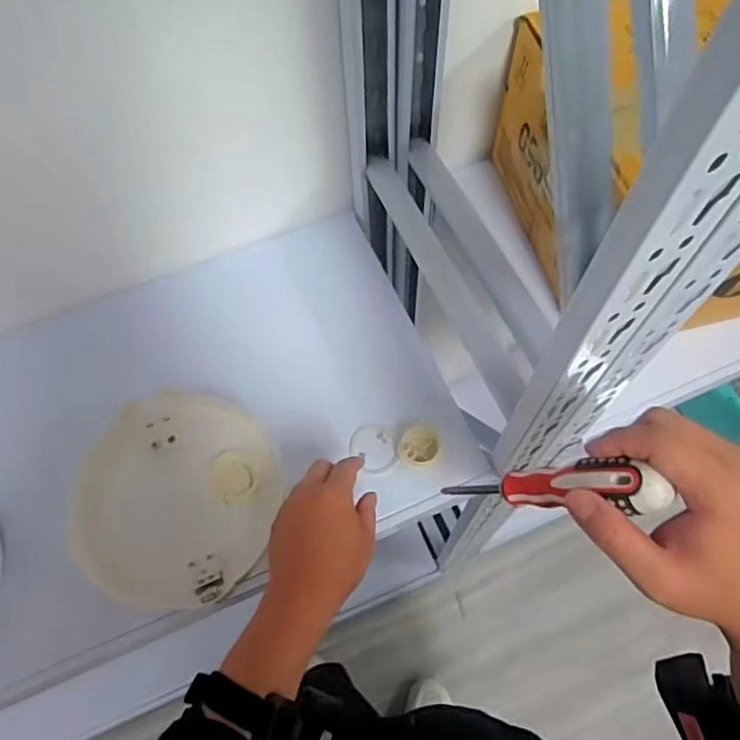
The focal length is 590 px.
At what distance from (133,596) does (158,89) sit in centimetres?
56.1

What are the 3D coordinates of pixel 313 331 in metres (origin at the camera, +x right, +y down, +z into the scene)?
(-0.074, -0.051, 0.771)

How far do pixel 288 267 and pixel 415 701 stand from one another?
3.643 ft

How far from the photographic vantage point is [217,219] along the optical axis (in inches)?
30.48

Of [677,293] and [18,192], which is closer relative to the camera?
[677,293]

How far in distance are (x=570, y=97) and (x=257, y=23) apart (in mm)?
494

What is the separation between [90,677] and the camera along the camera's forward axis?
5.319 feet

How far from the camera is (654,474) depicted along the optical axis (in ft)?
1.027

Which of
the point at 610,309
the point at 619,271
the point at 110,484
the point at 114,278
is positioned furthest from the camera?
the point at 114,278

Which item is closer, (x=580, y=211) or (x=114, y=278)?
(x=580, y=211)

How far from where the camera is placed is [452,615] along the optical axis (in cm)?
146.3

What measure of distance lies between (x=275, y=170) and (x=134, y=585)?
0.521 metres

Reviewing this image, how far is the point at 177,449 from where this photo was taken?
2.060ft

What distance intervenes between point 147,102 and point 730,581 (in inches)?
28.52

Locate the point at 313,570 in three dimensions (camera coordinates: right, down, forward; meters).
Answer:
(-0.045, 0.159, 0.464)

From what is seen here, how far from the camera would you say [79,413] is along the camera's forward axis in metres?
0.722

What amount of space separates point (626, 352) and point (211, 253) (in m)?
0.557

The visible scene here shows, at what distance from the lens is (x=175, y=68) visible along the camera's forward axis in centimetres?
67.6

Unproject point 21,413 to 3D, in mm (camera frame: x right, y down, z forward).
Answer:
(-416, 52, 697)

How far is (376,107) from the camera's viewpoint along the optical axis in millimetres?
668

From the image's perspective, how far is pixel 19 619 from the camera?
664mm

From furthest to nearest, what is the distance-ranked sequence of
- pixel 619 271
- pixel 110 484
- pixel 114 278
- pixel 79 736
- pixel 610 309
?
pixel 79 736 → pixel 114 278 → pixel 110 484 → pixel 610 309 → pixel 619 271
